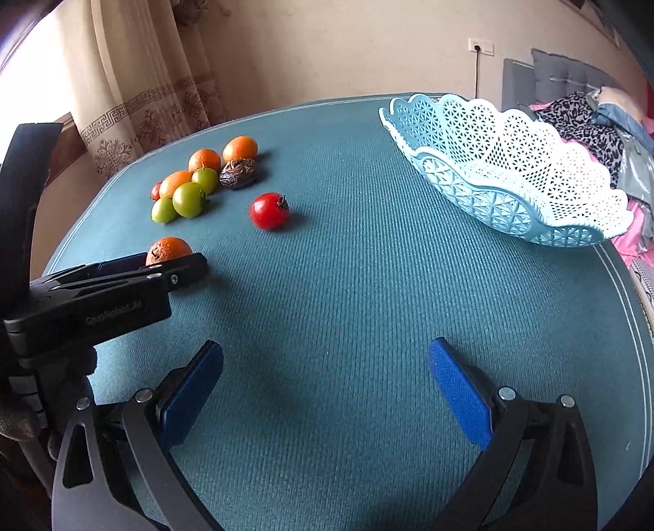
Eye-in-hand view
Operator: Out of pixel [412, 351] and pixel [120, 313], which is closer in?
Robot: pixel [120, 313]
Operator: So how far away from us is pixel [360, 132] in this picture, in mm?
Robot: roughly 279 mm
Operator: Roughly how much farther back than pixel [133, 181] is pixel [179, 132], in mm?
Robot: roughly 433 mm
Operator: Does pixel [395, 66] appear deeper in the image than pixel [432, 114]?
Robot: yes
Operator: I'd like to know the distance between pixel [395, 66] and pixel [179, 132]. Report lengths in mm.
Robot: roughly 1132 mm
